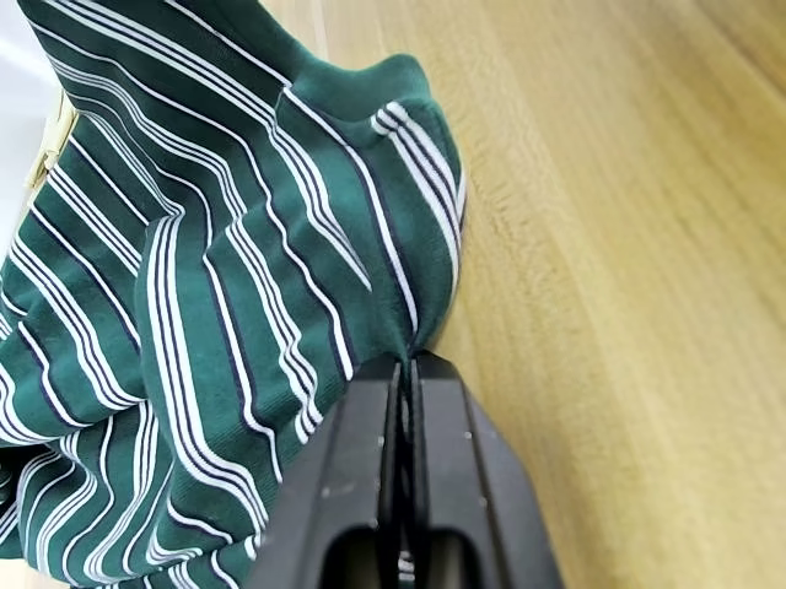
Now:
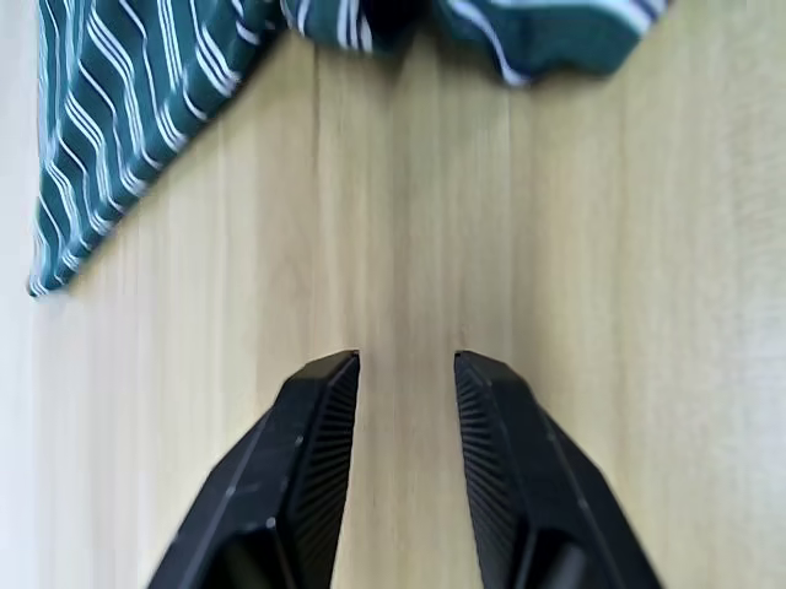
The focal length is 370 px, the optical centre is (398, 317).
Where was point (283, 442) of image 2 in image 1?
on the gripper
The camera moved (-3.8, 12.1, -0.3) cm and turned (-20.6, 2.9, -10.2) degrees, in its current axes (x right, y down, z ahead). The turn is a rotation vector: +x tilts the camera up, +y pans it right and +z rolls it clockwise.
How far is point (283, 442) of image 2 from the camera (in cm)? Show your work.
Match in image 1: it moves with the camera, so can't triangulate
Depth ≈ 6.1 cm
